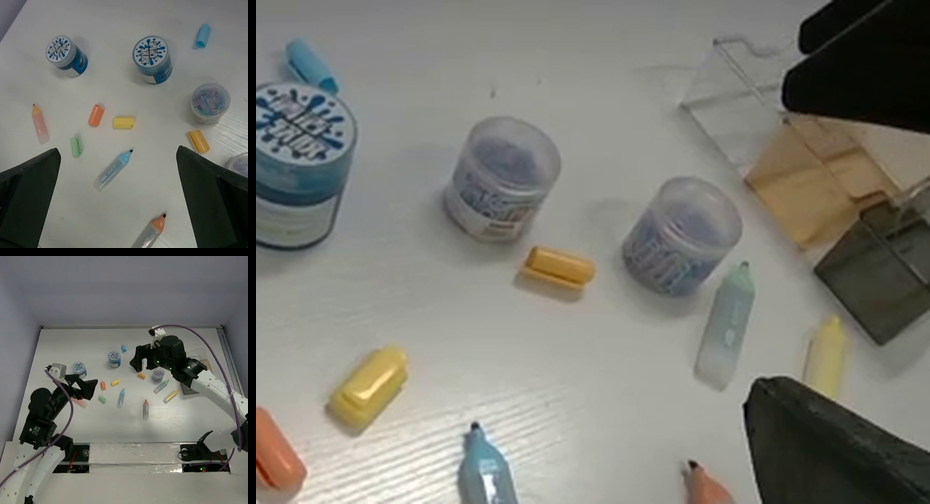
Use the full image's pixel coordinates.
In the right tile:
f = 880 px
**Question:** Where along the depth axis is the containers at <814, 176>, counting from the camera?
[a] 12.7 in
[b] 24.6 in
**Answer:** b

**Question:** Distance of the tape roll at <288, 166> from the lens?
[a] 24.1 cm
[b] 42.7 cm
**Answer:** b

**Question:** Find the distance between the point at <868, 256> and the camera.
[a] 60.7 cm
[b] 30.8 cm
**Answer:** a

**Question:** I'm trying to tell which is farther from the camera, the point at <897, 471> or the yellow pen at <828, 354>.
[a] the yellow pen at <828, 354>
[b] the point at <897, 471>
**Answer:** a

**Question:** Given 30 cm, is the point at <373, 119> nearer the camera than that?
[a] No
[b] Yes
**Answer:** a

